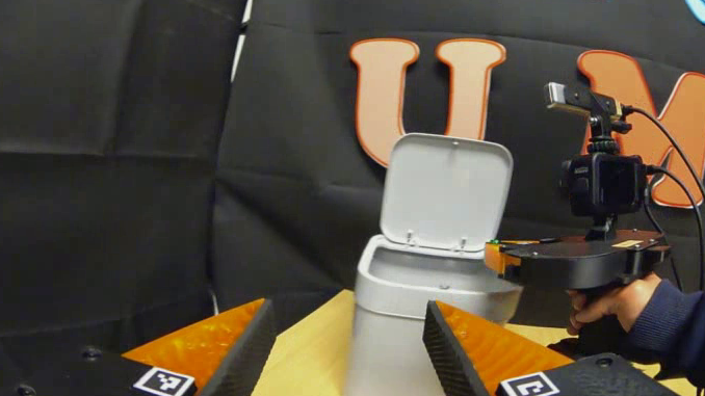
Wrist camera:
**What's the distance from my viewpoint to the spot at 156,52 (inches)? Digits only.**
22.2

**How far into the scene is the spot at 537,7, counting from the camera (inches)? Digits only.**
21.1

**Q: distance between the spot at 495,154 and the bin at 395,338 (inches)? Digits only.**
14.9

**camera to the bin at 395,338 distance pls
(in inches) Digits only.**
16.8

